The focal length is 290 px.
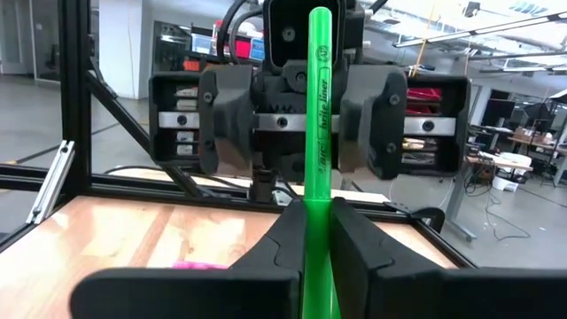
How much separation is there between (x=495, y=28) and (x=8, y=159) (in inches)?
249.59

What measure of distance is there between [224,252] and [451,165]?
37.7 centimetres

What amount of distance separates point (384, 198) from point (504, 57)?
18.126 feet

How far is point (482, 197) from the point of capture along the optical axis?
12.480 ft

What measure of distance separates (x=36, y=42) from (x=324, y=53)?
20.340 feet

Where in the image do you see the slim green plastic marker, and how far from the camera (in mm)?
(319, 133), 101 mm

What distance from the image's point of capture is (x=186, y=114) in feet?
0.566

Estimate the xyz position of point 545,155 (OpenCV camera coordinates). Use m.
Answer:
(4.381, -0.097, 4.780)

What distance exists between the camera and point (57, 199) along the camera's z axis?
1.613 ft

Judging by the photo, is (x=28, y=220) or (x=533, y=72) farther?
(x=533, y=72)

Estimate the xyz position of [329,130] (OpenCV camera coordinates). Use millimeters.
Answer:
(16, -11, 103)

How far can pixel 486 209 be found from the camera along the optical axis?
3.380m

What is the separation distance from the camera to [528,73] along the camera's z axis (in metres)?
4.834

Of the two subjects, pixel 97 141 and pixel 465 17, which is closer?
pixel 97 141

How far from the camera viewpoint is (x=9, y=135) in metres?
2.892

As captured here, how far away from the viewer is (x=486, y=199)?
12.175ft

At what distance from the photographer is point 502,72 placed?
483.1cm
